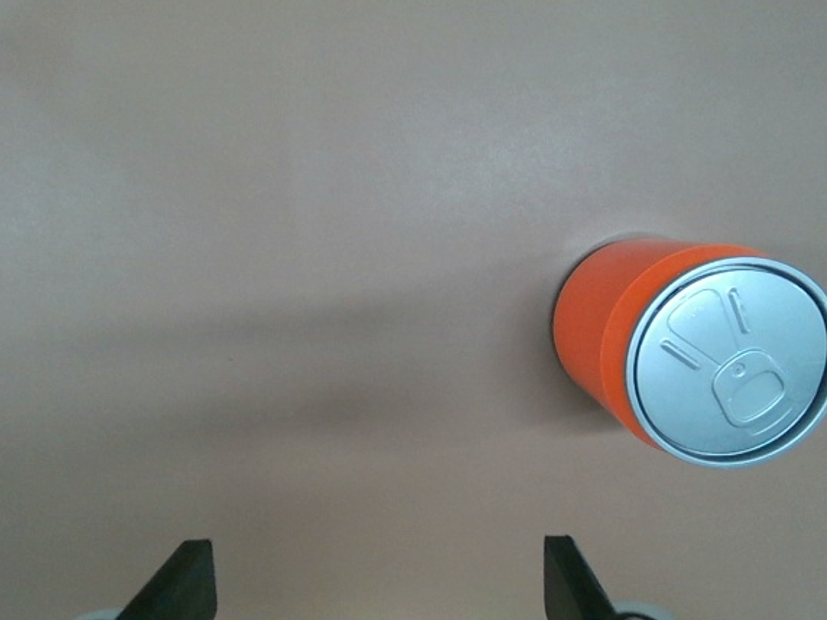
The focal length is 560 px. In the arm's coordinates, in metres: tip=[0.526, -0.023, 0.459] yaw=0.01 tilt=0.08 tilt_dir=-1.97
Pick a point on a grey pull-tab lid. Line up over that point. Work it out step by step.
Grey pull-tab lid: at (736, 353)
Where the gripper would land: (416, 316)
Error right in the image ≈ 0.247 m
Error up in the image ≈ -0.001 m
Image right, in the arm's axes = (cos(yaw), sin(yaw)) = (cos(0.01), sin(0.01)) = (1.000, 0.010)
Image up, in the arm's axes = (-sin(yaw), cos(yaw)) = (-0.010, 1.000)
Move = error right * image right + error up * image up = 0.247 * (1.000, 0.010) + (-0.001) * (-0.010, 1.000) = (0.247, 0.001) m
Goal = tip + move = (0.526, -0.023) + (0.247, 0.001) = (0.773, -0.022) m
Distance to move = sqrt(0.247^2 + 0.001^2) = 0.247 m
Lined up before moving (within 0.02 m)? 0.247 >= 0.02, so no
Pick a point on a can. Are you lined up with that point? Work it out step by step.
Can: at (707, 346)
Where the gripper would land: (416, 316)
Error right in the image ≈ 0.224 m
Error up in the image ≈ 0.005 m, after correcting for the viewing angle (in raw pixels, the point is below the landing spot)
Image right, in the arm's axes = (cos(yaw), sin(yaw)) = (cos(0.01), sin(0.01)) = (1.000, 0.010)
Image up, in the arm's axes = (-sin(yaw), cos(yaw)) = (-0.010, 1.000)
Move = error right * image right + error up * image up = 0.224 * (1.000, 0.010) + 0.005 * (-0.010, 1.000) = (0.224, 0.007) m
Goal = tip + move = (0.526, -0.023) + (0.224, 0.007) = (0.750, -0.016) m
Distance to move = sqrt(0.224^2 + 0.007^2) = 0.224 m
Lined up (within 0.02 m)? 0.224 >= 0.02, so no
